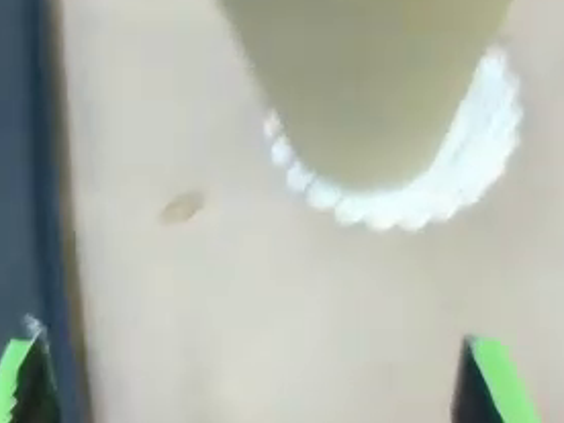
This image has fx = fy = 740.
viewer distance to the spot at pixel (x=538, y=25) (centimeters)	29
point-to-point distance the spot at pixel (x=379, y=332)–the spot at pixel (x=556, y=92) (centimeters)	12
camera depth of the spot at pixel (x=379, y=332) (centimeters)	26
distance camera to the spot at pixel (x=158, y=152) (centimeters)	29
camera-to-spot at pixel (x=556, y=92) distance (centimeters)	28
d(the spot at pixel (x=538, y=25), the spot at pixel (x=5, y=58)) (centimeters)	23
